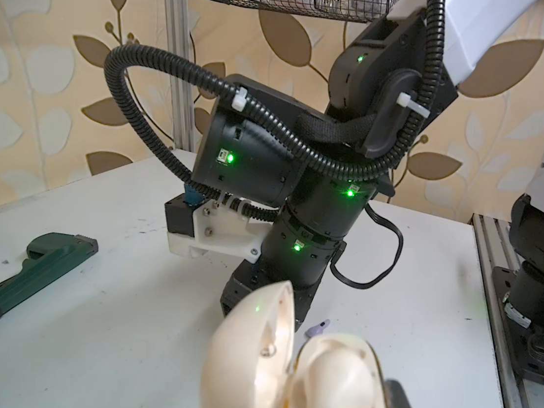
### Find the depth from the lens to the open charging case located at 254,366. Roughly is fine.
7 cm

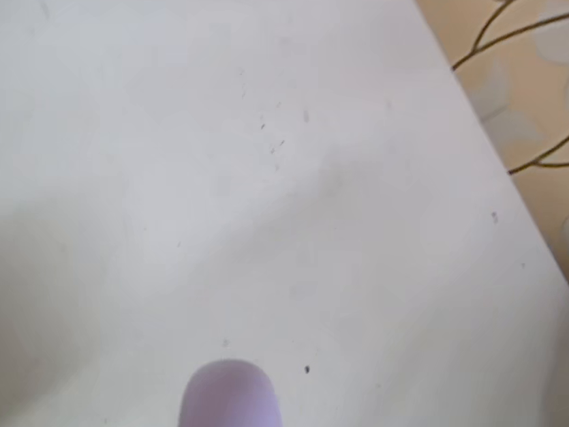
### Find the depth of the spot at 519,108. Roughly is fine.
59 cm

